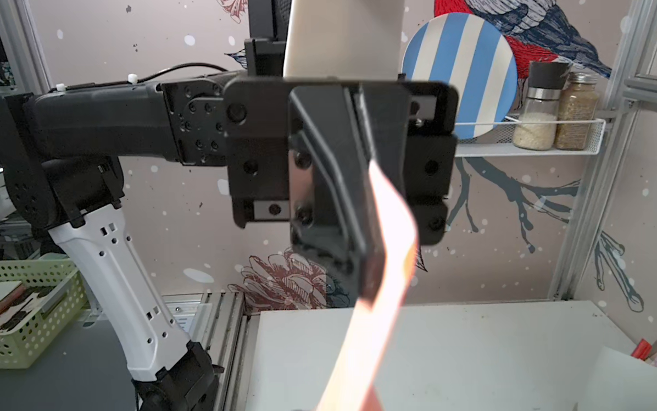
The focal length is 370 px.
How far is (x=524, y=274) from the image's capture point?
2.801 feet

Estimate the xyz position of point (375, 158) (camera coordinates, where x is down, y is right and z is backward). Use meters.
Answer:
(-0.013, 0.014, -0.114)

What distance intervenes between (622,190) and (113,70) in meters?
0.95

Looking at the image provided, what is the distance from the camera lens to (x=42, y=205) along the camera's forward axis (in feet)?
1.14

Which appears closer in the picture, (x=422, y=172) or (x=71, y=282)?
(x=422, y=172)

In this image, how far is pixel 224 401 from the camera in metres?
0.58

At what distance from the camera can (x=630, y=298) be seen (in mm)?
711

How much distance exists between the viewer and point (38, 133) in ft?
1.10

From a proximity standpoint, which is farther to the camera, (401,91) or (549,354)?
(549,354)

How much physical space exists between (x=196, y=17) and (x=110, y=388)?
58.6cm

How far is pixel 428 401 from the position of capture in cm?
57.7

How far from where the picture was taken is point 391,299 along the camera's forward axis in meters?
0.09

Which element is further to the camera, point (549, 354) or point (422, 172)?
point (549, 354)

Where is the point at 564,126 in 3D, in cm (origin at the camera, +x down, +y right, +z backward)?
(-12.1, 39.0, -62.5)

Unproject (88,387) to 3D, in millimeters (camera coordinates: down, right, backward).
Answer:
(280, -394, -589)

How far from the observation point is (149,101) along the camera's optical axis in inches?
10.86

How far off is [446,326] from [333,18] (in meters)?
0.69

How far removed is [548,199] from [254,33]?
753mm

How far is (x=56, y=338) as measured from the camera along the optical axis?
682 millimetres

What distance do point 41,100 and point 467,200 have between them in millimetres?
710

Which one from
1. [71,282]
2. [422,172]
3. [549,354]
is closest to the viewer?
[422,172]

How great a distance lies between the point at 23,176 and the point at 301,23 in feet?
1.12

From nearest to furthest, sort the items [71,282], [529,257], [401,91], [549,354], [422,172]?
[401,91] < [422,172] < [549,354] < [71,282] < [529,257]
